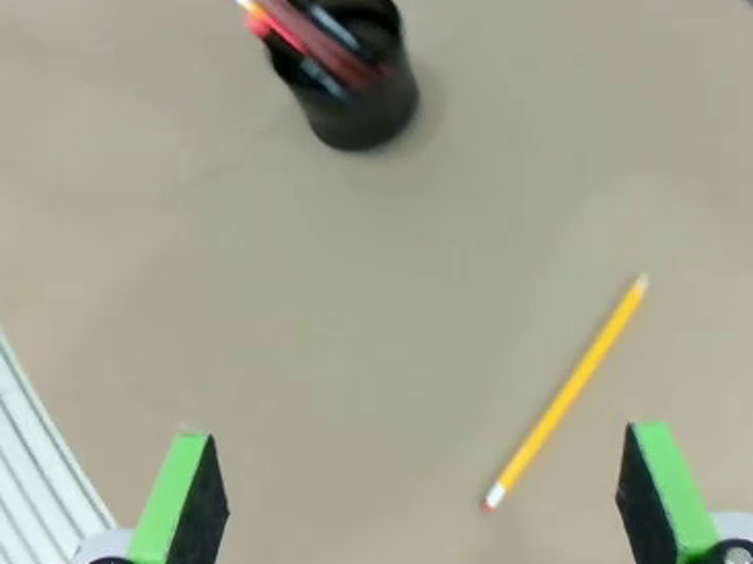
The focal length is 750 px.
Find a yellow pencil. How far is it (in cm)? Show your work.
Position in the image: (595, 355)
Edge pixels: (487, 509), (647, 279)
Size in the image = sqrt((647 - 487)^2 + (509 - 279)^2) = 280 px
True size: about 17.8 cm
Depth = focal length * true size / size in the image = 750 * 17.8 / 280 = 47.7 cm
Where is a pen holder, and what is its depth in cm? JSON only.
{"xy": [375, 112], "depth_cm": 46.8}
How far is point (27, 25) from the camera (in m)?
0.586
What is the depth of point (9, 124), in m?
0.561
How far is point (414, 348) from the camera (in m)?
0.477
